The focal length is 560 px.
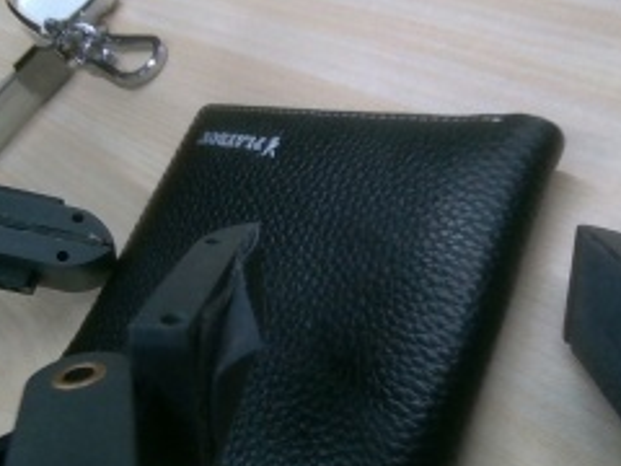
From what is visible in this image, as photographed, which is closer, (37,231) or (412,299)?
(412,299)

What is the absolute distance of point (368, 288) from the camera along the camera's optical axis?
121 mm

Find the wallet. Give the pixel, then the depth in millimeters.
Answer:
(335, 304), 123 millimeters

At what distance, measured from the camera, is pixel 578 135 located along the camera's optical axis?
0.127 m

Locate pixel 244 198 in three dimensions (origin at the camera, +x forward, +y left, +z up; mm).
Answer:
(151, 17, 9)

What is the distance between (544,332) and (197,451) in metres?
0.076

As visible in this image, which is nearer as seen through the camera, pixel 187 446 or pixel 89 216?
pixel 187 446

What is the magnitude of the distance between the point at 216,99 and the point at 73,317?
0.085 metres

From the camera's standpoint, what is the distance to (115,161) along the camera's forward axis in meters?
0.210

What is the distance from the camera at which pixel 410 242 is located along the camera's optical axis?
120mm

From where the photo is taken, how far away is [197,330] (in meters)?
0.070

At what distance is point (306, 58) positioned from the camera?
0.603 feet

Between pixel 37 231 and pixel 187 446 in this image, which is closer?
pixel 187 446

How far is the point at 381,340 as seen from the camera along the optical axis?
0.376 ft

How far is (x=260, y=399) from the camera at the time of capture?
0.403 ft

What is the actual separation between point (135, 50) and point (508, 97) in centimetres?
15.8

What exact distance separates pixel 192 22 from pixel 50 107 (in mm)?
74

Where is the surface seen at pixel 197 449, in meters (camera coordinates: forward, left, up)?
(0.071, 0.014, -0.026)
